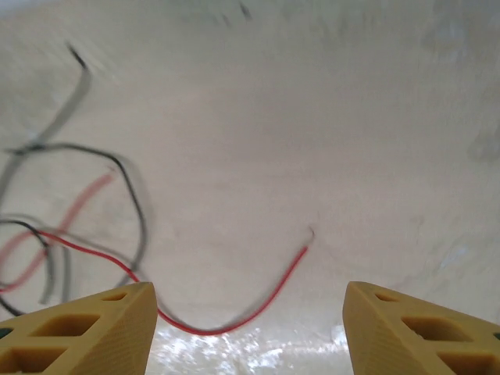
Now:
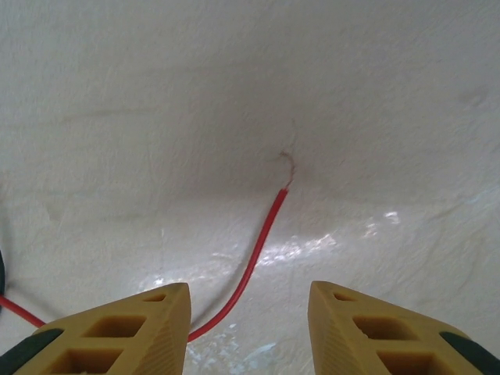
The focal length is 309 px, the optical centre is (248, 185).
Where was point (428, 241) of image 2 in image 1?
hidden
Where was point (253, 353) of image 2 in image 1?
[266, 354]
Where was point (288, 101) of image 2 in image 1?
[319, 201]
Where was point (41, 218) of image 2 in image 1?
[170, 232]
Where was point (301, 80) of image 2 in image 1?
[327, 193]
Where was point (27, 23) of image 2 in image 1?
[202, 138]
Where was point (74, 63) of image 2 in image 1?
[216, 160]
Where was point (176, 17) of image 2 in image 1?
[272, 150]
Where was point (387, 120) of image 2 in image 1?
[370, 223]
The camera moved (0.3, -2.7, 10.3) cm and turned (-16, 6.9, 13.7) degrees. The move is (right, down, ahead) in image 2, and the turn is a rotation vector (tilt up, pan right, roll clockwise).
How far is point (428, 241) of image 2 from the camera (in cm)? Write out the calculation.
Match in image 1: hidden, so can't triangulate
Depth ≈ 12.9 cm
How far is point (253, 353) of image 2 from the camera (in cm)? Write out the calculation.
Match in image 1: (266, 354)
Lens distortion: small
Without the rotation = (266, 354) rotated by (16, -6.9, -13.7) degrees = (255, 251)
Disparity in y = 251 − 353 = -102 px
Pixels from centre = 251 − 185 = 66 px
Depth = (focal length × move down − pixels from centre × move ahead) / disparity = (309 × (-2.7) − 66 × 10.3) / (-102) = (-834.3 − 679.8) / (-102) = -1514.1 / (-102) = 14.8 cm
